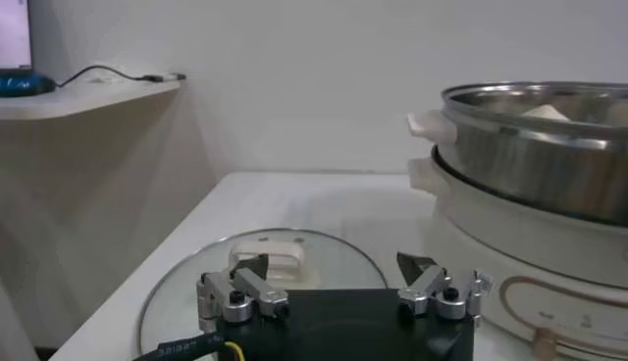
The distance from the camera to the lid at (324,260) comes out to 437 mm.
The camera is separated from the point at (445,106) by 343 mm.
The z-distance from the camera to the steamer at (549,147) is 241 mm.
